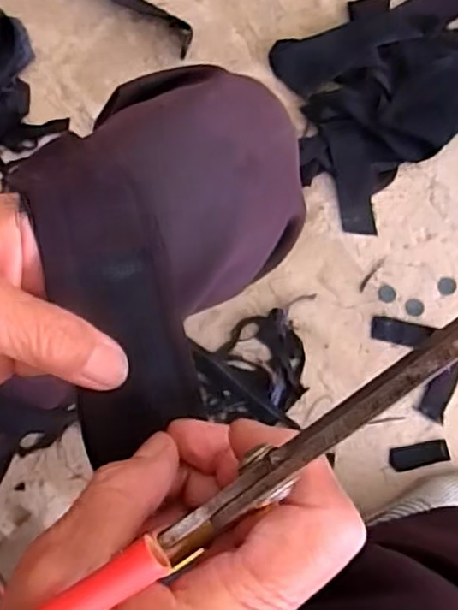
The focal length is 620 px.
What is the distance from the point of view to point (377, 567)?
35.1 centimetres

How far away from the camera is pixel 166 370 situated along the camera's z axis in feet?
0.725

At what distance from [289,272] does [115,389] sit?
0.569 metres

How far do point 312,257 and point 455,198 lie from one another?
199mm

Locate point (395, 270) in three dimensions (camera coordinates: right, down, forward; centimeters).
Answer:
(20.1, -4.3, 78.7)

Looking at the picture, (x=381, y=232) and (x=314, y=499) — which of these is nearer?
(x=314, y=499)

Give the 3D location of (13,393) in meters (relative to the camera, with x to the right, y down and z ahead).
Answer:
(-0.120, 0.049, 0.338)

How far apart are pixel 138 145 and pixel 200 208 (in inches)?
1.73

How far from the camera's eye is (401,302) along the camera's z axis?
78.0 centimetres

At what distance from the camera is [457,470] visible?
744mm

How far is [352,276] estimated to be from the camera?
781 millimetres

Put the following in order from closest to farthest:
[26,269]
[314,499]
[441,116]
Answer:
[314,499]
[26,269]
[441,116]

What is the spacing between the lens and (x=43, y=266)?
8.66 inches

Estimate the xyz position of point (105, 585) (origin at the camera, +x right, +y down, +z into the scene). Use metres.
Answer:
(-0.030, 0.068, 0.151)

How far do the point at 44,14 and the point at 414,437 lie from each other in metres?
0.710

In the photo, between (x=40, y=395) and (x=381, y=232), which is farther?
(x=381, y=232)

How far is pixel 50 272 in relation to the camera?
0.723ft

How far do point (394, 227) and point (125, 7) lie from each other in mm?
446

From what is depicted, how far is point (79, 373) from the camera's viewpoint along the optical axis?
21.1cm

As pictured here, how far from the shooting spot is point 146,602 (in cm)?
15.6

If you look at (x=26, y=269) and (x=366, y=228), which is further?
(x=366, y=228)

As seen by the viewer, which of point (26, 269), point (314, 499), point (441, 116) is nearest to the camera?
point (314, 499)

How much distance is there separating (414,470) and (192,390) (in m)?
0.600
